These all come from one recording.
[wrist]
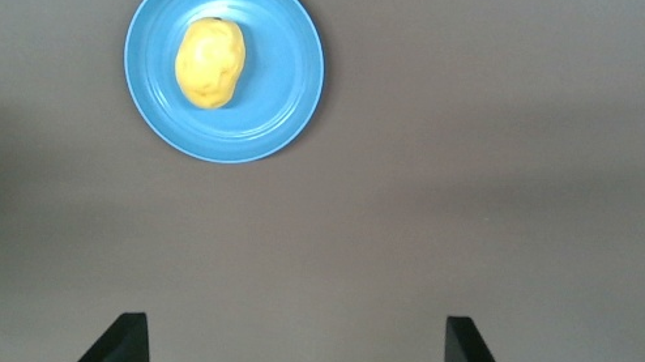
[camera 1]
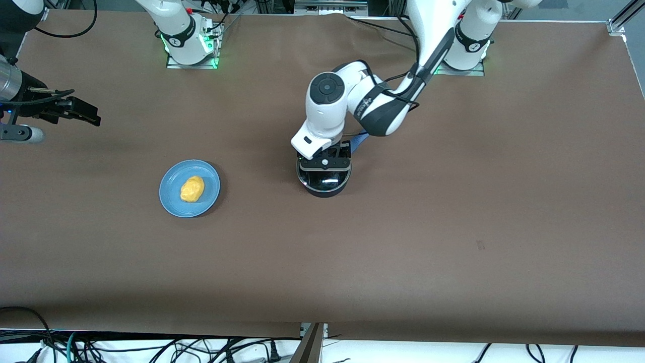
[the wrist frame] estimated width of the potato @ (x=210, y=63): 62 mm.
